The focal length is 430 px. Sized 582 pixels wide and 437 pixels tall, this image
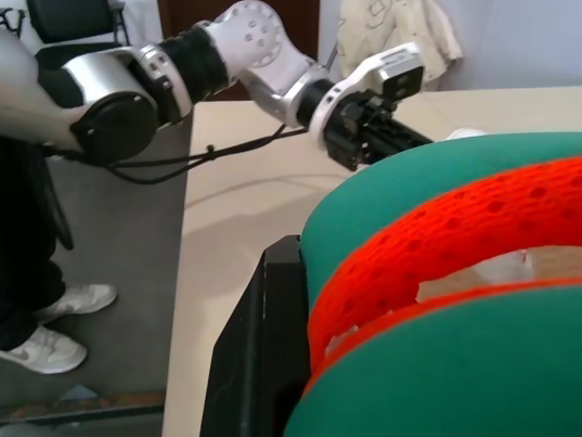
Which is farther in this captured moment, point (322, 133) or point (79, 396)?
point (79, 396)

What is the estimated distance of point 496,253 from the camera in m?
0.07

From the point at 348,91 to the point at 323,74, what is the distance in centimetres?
3.6

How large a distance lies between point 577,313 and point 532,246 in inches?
0.62

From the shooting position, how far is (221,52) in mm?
343

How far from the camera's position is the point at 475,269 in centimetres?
6.6

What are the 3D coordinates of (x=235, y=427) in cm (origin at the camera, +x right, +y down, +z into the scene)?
(-0.8, 3.0, 6.1)

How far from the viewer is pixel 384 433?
51 millimetres

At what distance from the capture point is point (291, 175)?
18.93 inches

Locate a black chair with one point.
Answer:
[70,3]

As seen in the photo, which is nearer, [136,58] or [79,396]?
[136,58]

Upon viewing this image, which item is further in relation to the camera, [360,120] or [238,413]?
[360,120]

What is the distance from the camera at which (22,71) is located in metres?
0.27

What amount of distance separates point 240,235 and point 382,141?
0.16 m

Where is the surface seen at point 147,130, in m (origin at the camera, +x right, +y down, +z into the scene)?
(-0.109, -0.067, 0.322)

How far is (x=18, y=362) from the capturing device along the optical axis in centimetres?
99.5

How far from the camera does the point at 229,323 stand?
0.241 ft

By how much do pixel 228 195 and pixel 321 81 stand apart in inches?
6.27
